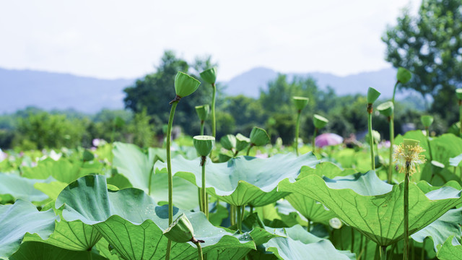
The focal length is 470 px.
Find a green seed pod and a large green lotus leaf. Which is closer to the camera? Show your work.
Green seed pod: at (180, 230), depth ≈ 121.1 cm
Large green lotus leaf: at (243, 177), depth ≈ 201.1 cm
Compare the depths: 121.1 < 201.1
Closer to the camera: green seed pod
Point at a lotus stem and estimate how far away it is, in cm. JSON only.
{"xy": [371, 135], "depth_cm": 180.6}
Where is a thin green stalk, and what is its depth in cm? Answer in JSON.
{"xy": [391, 147], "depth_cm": 205.9}
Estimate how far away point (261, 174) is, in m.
2.026
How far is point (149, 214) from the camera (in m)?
1.650
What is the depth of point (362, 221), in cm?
153.1
